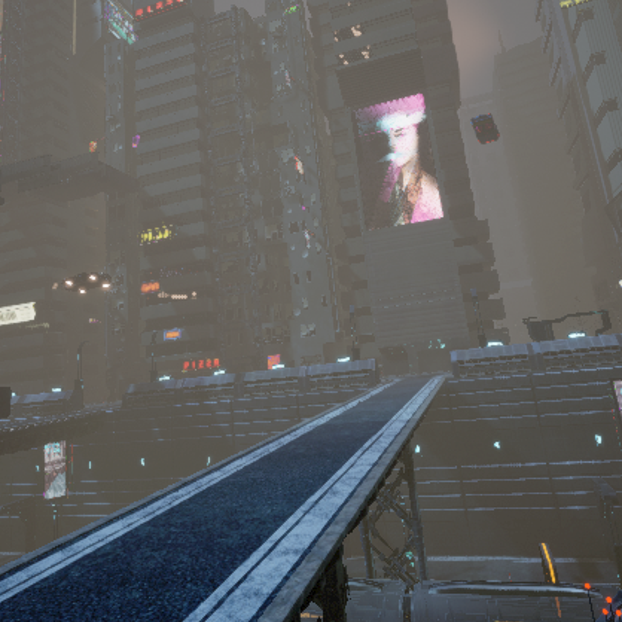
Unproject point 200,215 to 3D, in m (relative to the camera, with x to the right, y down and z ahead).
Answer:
(-13.23, -11.65, 55.94)

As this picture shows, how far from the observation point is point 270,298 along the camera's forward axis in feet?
187

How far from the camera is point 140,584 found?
663 centimetres

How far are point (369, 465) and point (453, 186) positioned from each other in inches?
1793

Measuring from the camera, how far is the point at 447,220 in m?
48.0

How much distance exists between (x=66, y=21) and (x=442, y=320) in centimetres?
7446

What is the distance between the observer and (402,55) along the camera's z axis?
156ft

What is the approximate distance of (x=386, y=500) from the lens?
2451cm

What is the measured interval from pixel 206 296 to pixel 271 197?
14.0 metres

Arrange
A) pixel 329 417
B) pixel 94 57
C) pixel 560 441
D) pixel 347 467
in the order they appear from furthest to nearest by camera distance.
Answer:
pixel 94 57
pixel 560 441
pixel 329 417
pixel 347 467

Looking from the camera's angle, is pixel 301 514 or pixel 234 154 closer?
pixel 301 514

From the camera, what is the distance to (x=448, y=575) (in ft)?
110

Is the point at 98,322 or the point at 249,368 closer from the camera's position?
the point at 249,368

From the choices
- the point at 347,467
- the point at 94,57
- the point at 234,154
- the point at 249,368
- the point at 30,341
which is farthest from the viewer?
the point at 94,57

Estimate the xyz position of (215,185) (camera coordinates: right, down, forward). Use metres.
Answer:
(-11.71, -15.49, 56.64)

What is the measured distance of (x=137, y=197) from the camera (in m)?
62.3

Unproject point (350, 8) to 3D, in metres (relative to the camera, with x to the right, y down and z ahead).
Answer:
(4.39, -34.15, 49.65)

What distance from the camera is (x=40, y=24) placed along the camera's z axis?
226 feet

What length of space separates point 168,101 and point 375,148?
30.6 metres

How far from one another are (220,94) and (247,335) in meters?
31.4

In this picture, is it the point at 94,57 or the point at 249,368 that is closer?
the point at 249,368

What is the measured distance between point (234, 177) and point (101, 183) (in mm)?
16174

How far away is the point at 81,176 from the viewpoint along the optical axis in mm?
55202
